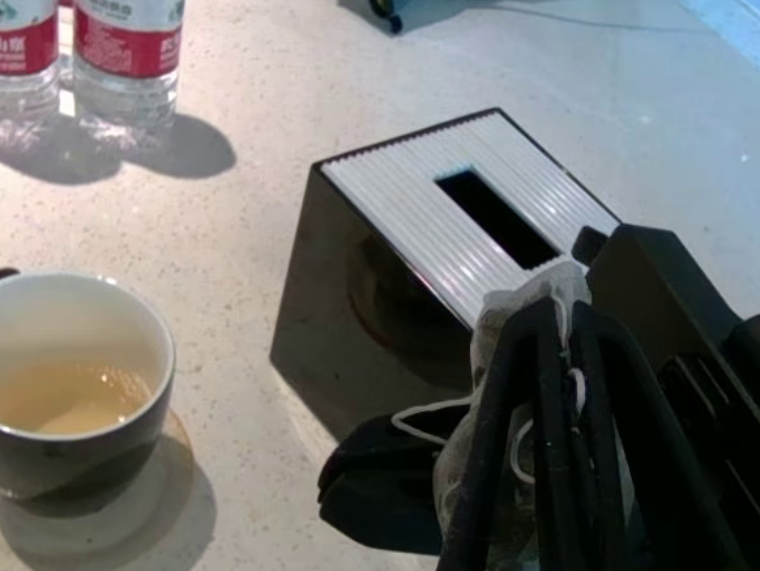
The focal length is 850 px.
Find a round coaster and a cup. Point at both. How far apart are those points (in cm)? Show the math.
Round coaster: pixel (39, 550), depth ≈ 40.5 cm
Cup: pixel (51, 322), depth ≈ 39.1 cm
Difference across the image ≈ 11.0 cm
Depth difference = 40.5 - 39.1 = 1.4 cm
Straight-line distance = √(difference across the image² + depth difference²) = √(11.0² + 1.4²) = 11.1 cm
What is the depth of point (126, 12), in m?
0.492
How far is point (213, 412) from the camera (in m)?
0.479
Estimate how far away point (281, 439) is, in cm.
48.3
